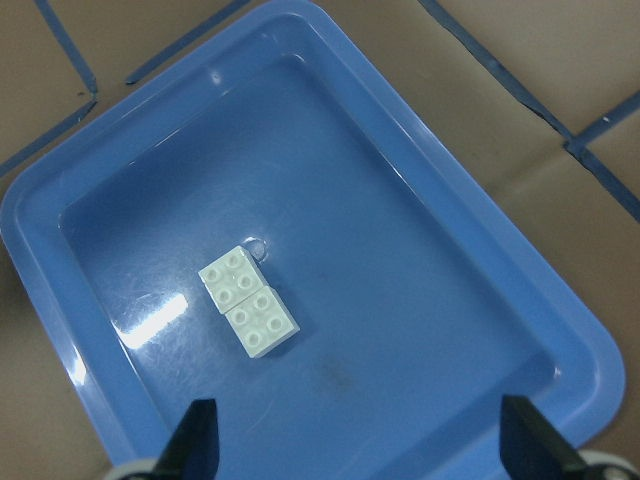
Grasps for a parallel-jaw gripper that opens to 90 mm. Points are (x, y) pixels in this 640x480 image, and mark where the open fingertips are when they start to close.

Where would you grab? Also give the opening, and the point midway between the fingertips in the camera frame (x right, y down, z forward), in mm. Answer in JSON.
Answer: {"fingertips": [[216, 328], [286, 276]], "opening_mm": 56, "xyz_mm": [-45, 40, 299]}

